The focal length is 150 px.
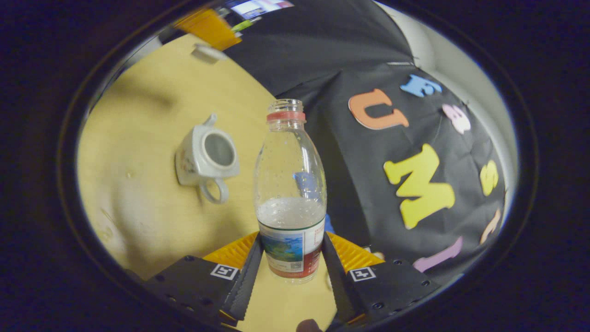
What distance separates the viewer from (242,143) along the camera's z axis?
34.5 centimetres

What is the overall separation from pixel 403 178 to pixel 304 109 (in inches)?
27.78

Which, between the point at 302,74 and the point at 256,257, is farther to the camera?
the point at 302,74

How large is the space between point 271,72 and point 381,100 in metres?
0.713

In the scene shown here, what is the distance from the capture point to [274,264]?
0.111 metres

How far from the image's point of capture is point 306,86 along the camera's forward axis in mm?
906

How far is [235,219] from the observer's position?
0.224 m

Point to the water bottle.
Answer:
(290, 193)

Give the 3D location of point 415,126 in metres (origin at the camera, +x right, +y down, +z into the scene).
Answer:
(0.657, -0.275, 0.583)

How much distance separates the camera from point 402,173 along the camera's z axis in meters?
0.533

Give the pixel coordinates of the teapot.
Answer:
(205, 157)

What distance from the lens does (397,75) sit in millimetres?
743

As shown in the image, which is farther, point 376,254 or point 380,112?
point 380,112

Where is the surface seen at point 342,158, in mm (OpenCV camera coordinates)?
(213, -61, 659)

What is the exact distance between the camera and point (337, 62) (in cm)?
75.7

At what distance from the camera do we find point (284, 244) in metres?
0.100

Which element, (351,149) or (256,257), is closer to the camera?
(256,257)

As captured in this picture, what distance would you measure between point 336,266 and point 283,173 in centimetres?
8.4

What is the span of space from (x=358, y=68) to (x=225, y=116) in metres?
1.133
